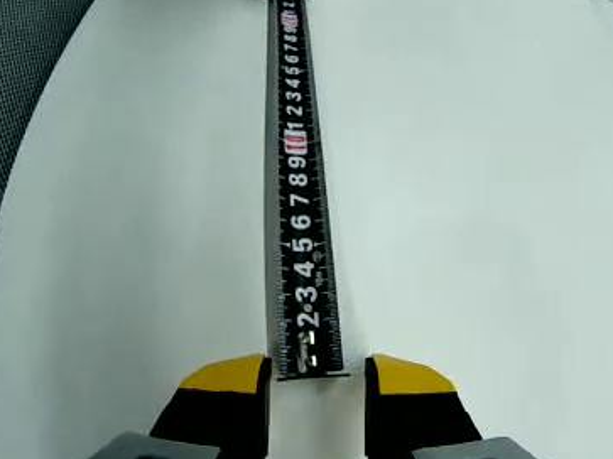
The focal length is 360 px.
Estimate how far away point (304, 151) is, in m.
0.168
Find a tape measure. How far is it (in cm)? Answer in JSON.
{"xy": [308, 324], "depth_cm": 12.6}
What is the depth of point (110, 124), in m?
0.176
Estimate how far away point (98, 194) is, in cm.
15.6
